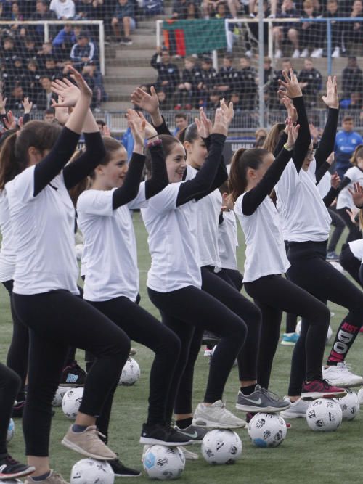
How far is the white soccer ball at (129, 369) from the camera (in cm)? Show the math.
Edge pixels: (132, 356), (123, 385)
Actual size ≈ 22.7 cm
Size in pixels = √((132 − 123)² + (385 − 356)²) = 30 px
Focal length ≈ 2140 px
Depth = focal length × actual size / size in pixels = 2140 × 22.7 / 30 = 1619.3 cm
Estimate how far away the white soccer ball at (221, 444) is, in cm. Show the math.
Edge pixels: (200, 446), (242, 446)
Actual size ≈ 22.9 cm
Size in pixels = 242 − 200 = 42 px
Depth = focal length × actual size / size in pixels = 2140 × 22.9 / 42 = 1166.8 cm
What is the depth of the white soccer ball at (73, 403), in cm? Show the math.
Edge pixels: (76, 387), (69, 418)
Actual size ≈ 21.0 cm
Size in pixels = √((76 − 69)² + (418 − 387)²) = 32 px
Depth = focal length × actual size / size in pixels = 2140 × 21.0 / 32 = 1404.4 cm
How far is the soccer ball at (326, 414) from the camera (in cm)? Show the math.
Edge pixels: (305, 415), (342, 415)
Actual size ≈ 23.1 cm
Size in pixels = 342 − 305 = 37 px
Depth = focal length × actual size / size in pixels = 2140 × 23.1 / 37 = 1336.1 cm
